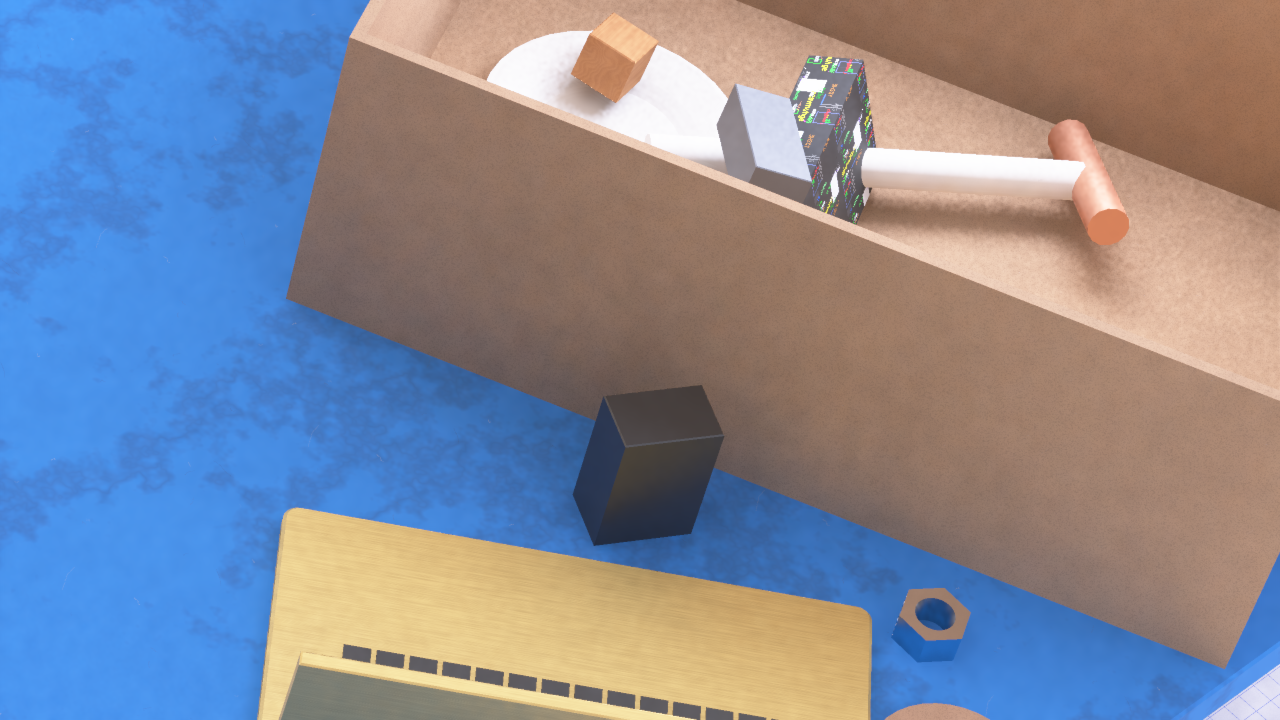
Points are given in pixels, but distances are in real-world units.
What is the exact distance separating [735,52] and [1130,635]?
0.501 meters

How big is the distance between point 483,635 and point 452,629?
18 millimetres

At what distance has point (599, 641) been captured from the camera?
9.770ft

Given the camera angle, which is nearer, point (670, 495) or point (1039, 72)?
point (670, 495)

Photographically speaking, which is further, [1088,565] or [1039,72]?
[1039,72]

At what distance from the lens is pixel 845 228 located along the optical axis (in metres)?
2.947

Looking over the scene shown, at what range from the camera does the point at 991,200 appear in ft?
10.852

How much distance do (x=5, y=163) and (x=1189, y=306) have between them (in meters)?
0.745

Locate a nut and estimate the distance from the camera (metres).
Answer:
[935, 612], 3.053 metres

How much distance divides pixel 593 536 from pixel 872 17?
485mm

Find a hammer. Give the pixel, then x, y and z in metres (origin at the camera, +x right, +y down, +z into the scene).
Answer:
[976,174], at (0.210, -0.116, 3.263)

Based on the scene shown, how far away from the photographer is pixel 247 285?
3.123 metres

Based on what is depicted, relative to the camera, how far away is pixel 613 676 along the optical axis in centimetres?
296.3

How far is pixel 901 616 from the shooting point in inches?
119.25

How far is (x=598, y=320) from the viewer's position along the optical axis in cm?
305.3

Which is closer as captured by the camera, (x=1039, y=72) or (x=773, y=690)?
(x=773, y=690)

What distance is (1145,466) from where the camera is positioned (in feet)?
9.824

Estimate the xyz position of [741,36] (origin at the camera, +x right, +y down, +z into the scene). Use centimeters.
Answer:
(6.5, -20.8, 336.1)

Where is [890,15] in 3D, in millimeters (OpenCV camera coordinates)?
(161, -221, 3351)
